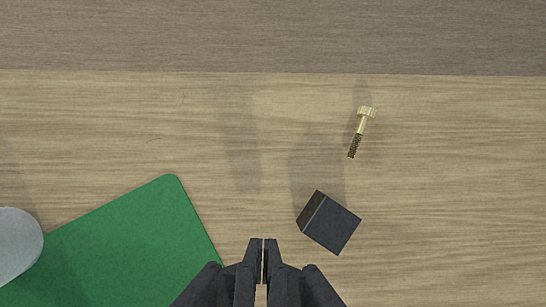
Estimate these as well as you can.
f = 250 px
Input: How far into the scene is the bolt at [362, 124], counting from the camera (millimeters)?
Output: I'd say 182 millimeters.
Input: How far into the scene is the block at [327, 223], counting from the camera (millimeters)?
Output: I'd say 162 millimeters.
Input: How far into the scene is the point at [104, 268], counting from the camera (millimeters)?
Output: I'd say 181 millimeters.
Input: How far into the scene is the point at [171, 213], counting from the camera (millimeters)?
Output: I'd say 183 millimeters.
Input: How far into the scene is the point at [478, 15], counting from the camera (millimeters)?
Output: I'd say 956 millimeters.
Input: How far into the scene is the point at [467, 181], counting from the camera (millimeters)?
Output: I'd say 197 millimeters.
